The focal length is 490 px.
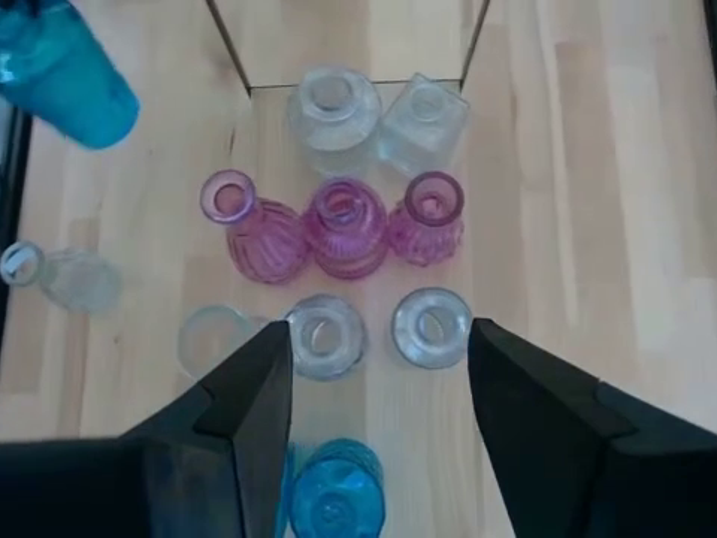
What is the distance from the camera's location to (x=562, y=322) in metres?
0.451

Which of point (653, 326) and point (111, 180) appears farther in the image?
point (111, 180)

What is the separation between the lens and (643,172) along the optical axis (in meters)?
0.474

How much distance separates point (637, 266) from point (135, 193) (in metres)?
0.494

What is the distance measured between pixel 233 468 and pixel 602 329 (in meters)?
0.453

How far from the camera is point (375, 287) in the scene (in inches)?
17.32

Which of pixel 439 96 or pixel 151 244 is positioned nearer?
pixel 439 96

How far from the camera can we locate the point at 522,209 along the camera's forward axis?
0.472m

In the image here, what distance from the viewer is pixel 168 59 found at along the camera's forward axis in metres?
0.519

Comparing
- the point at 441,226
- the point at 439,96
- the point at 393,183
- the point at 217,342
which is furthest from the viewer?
the point at 393,183

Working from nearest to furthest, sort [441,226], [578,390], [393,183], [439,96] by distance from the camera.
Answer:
[578,390]
[441,226]
[439,96]
[393,183]

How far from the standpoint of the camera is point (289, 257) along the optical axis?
0.378 meters

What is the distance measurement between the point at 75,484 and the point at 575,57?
0.571 m

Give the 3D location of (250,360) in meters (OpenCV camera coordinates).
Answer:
(-0.019, 0.016, 0.083)

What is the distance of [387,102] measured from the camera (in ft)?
1.625

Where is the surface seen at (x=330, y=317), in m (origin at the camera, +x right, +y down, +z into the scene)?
(-0.017, 0.029, 0.291)

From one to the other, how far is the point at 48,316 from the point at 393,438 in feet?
1.186

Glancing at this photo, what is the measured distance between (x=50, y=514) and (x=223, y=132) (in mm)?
506

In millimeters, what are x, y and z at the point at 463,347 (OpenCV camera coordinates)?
(61, 46, 288)

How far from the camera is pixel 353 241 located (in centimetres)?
32.8

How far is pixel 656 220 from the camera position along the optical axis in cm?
46.5

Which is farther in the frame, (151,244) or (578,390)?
(151,244)

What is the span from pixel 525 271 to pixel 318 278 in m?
0.191
